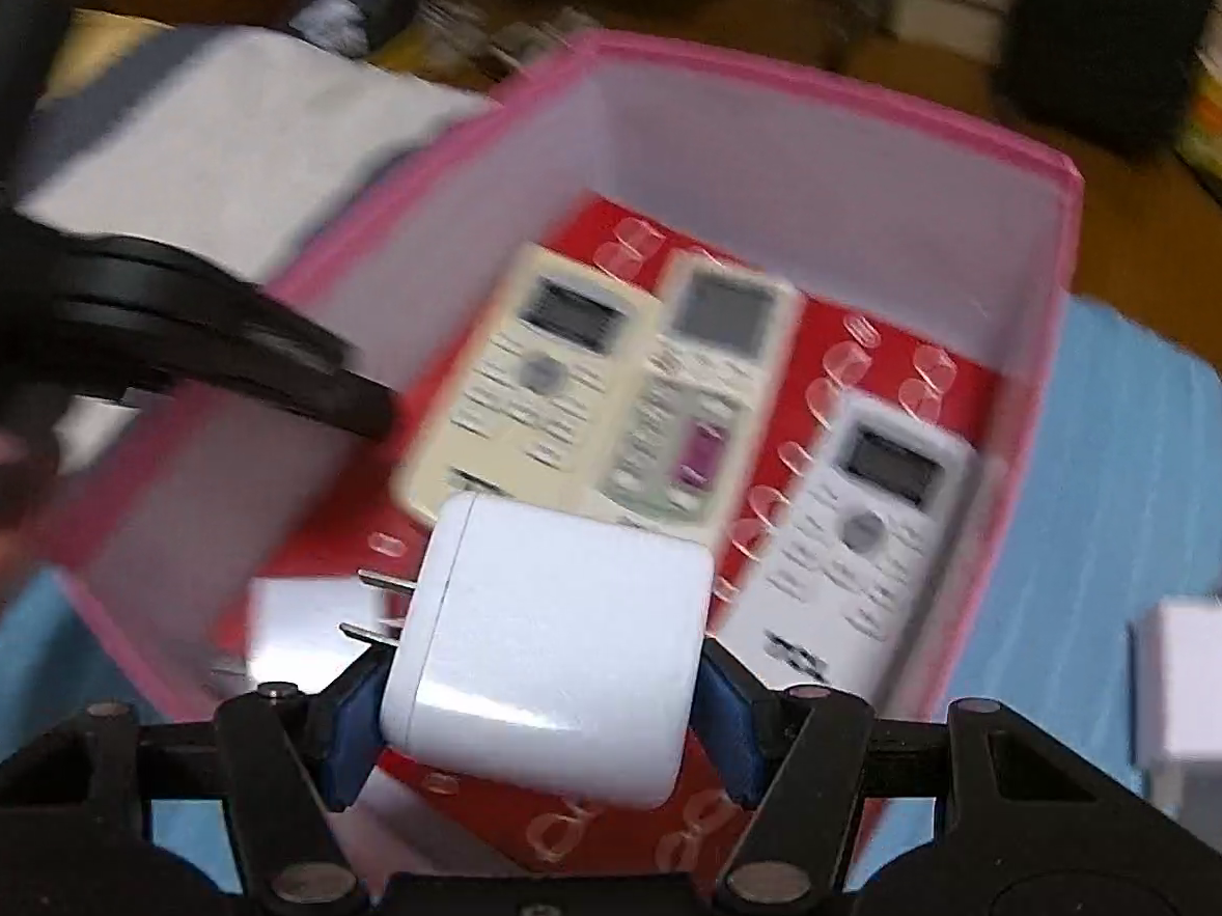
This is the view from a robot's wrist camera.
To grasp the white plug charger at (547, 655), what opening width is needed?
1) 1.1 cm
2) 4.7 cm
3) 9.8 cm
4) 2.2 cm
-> 2)
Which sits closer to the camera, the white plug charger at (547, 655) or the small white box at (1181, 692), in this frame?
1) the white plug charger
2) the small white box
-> 1)
